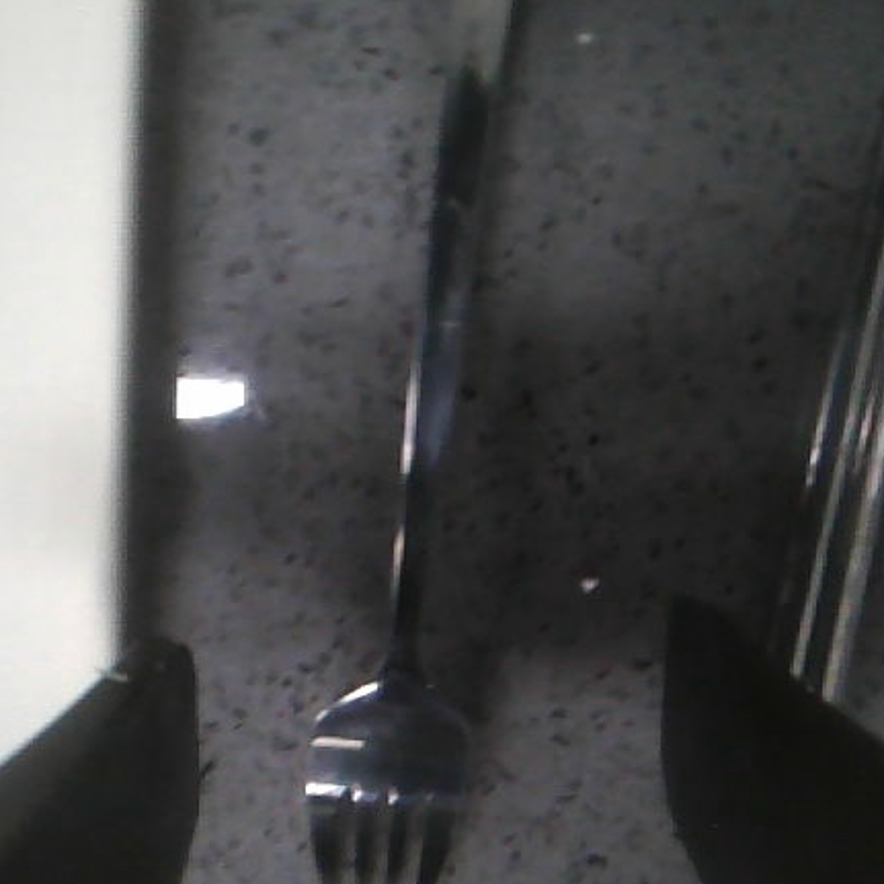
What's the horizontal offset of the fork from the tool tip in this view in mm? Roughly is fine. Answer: In the left-right direction, the fork is displaced from the claw by 8 millimeters to the left.
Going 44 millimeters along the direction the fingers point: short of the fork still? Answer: no
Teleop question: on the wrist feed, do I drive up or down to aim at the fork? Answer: Going by the hand-eye camera, the hand must shift toward the fork down.
